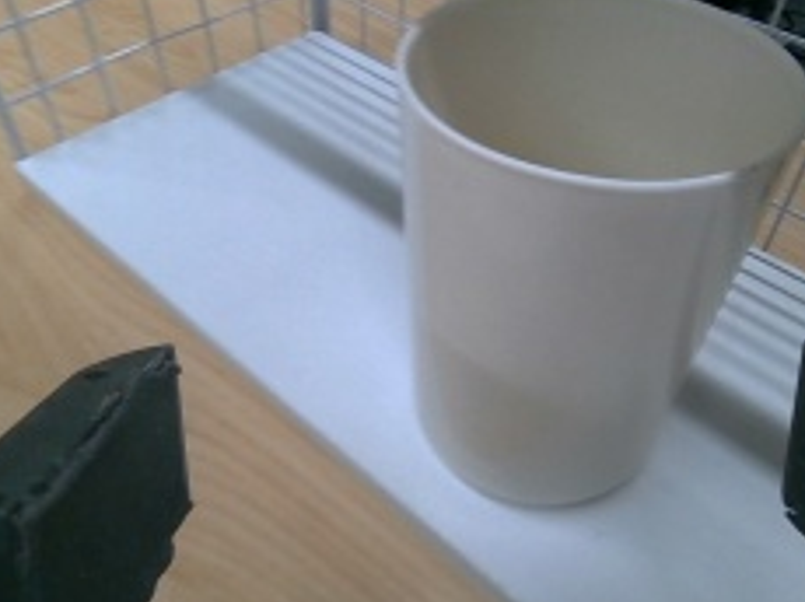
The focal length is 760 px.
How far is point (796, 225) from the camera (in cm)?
28.8
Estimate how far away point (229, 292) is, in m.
0.24
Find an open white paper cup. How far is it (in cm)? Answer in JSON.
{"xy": [582, 257], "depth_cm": 12.4}
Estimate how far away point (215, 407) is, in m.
0.23
